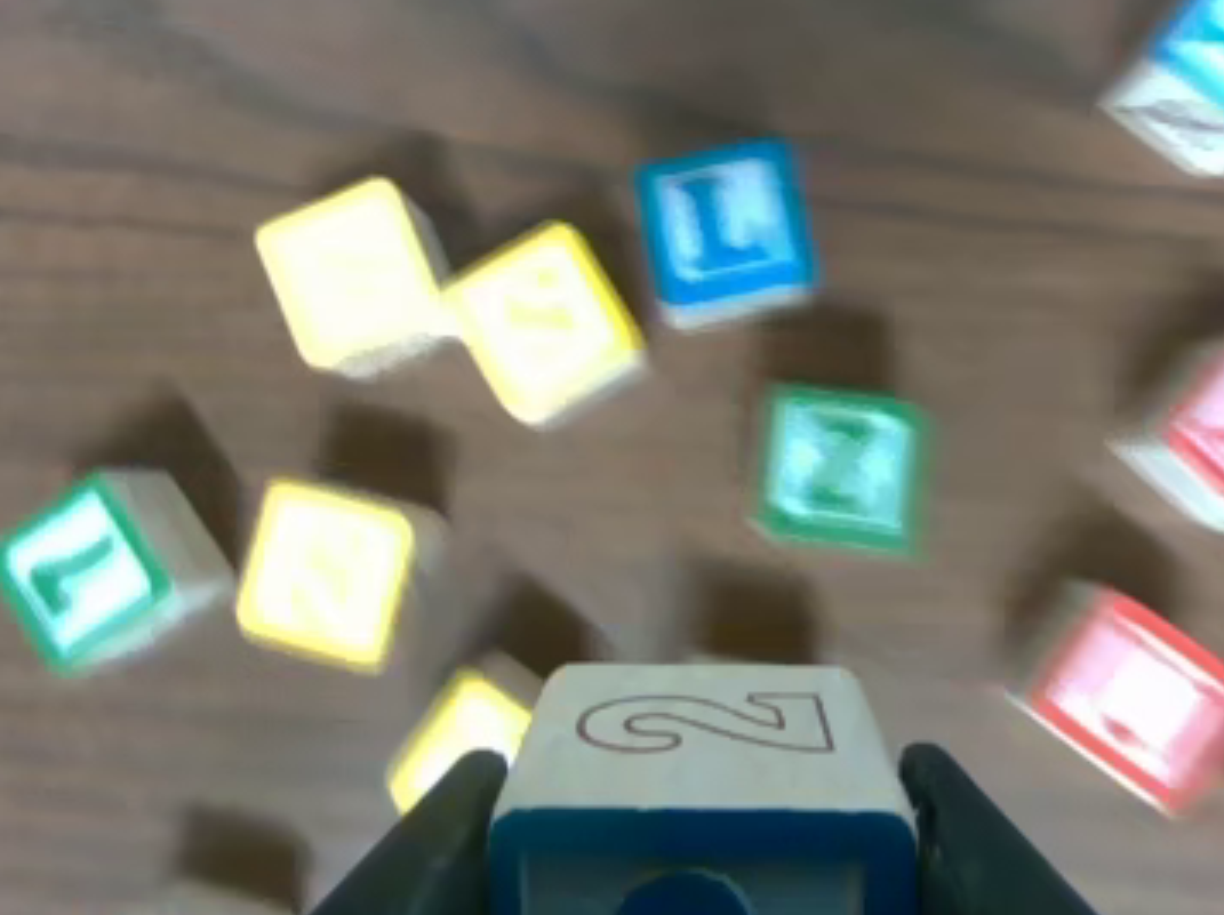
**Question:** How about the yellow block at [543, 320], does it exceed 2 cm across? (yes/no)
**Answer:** yes

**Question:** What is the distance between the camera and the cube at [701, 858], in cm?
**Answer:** 7.6

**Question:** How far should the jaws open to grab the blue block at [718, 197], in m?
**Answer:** 0.032

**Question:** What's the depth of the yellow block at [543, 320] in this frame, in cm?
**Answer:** 22.5

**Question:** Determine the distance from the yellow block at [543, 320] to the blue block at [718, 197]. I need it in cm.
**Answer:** 4.3

